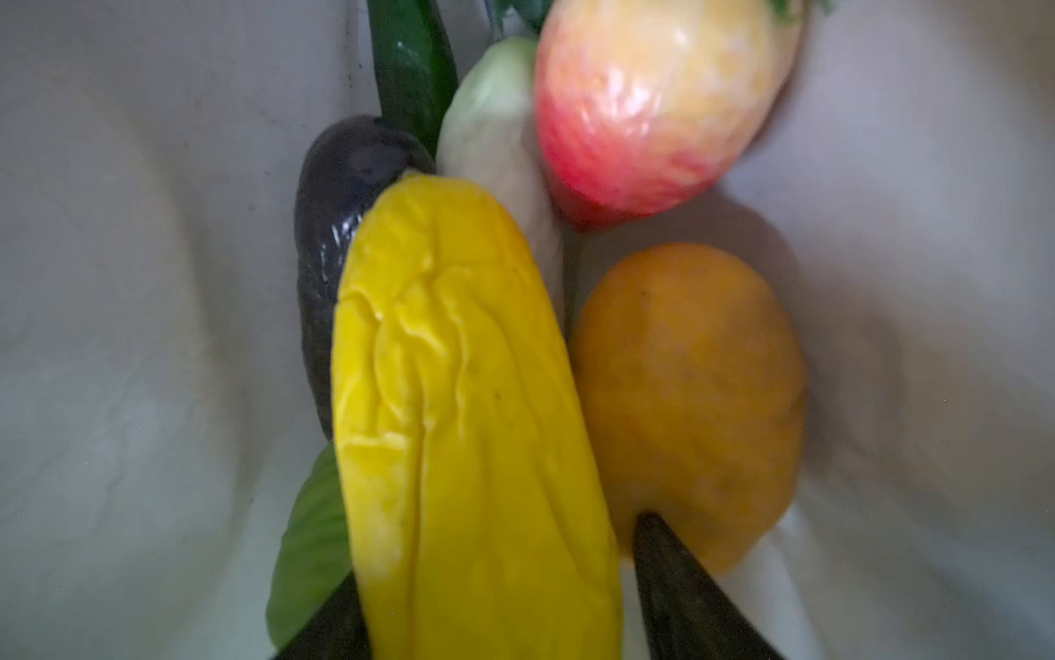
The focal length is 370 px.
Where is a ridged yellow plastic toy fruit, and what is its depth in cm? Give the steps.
Position in the image: (456, 372)
Endpoints: (334, 443), (579, 407)
Apparent size = sqrt((579 - 334)**2 + (443 - 407)**2) = 248 px
True size ~ 4.7 cm
Depth = focal length * true size / apparent size = 370 * 4.7 / 248 = 7.0 cm
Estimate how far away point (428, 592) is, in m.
0.06
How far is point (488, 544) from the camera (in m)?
0.06
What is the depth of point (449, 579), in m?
0.06
